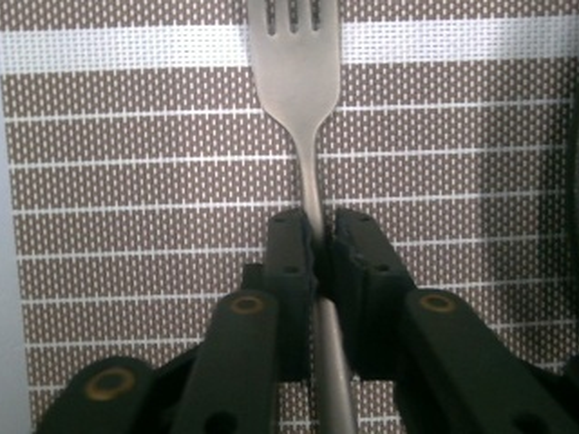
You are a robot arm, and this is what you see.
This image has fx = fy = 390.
Input: For the spot at pixel (563, 80) and the spot at pixel (357, 335), which is farther from the camera? Answer in a sentence.
Output: Out of the spot at pixel (563, 80) and the spot at pixel (357, 335), the one further from the camera is the spot at pixel (563, 80).
Input: Locate the striped placemat and estimate the distance from the camera (cm).
Output: (125, 181), 11 cm
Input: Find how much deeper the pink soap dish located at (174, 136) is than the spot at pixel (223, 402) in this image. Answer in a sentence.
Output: I can't tell, because I don't see any pink soap dish.
Input: Can you see the metal fork? True or false?
Output: true
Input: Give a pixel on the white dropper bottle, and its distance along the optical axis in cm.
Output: I can't find the white dropper bottle in this picture.
